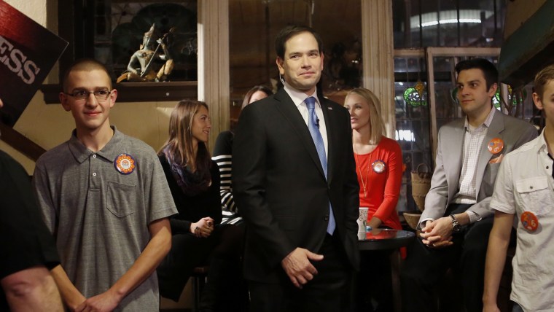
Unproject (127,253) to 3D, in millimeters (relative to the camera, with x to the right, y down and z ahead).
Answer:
(-519, 339, 2096)

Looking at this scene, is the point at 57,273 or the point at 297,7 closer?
the point at 57,273

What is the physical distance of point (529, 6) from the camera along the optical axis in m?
4.09

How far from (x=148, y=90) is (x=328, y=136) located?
9.65 ft

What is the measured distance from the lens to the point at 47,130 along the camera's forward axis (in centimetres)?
504

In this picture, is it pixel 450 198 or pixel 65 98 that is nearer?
pixel 65 98

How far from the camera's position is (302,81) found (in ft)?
8.04

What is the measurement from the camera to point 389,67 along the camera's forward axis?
517 cm

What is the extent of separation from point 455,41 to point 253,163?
3.83 metres

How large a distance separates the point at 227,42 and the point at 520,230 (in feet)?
10.7

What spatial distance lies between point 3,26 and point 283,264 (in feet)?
5.19

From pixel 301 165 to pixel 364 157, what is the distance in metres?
1.58

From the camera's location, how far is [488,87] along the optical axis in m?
3.32

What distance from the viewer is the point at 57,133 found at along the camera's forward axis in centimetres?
504

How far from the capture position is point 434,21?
5.59 meters

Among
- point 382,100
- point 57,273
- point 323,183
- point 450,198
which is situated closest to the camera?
point 57,273

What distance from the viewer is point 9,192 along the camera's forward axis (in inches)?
50.1

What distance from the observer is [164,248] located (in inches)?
85.3

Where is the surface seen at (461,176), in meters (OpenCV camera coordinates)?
(1.01, 0.11, 3.31)

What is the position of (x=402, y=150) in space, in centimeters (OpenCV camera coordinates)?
(113, -5, 541)

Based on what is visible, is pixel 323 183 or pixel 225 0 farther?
pixel 225 0

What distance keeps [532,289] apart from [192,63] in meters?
3.61

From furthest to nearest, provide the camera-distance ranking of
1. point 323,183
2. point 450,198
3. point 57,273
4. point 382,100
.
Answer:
point 382,100, point 450,198, point 323,183, point 57,273
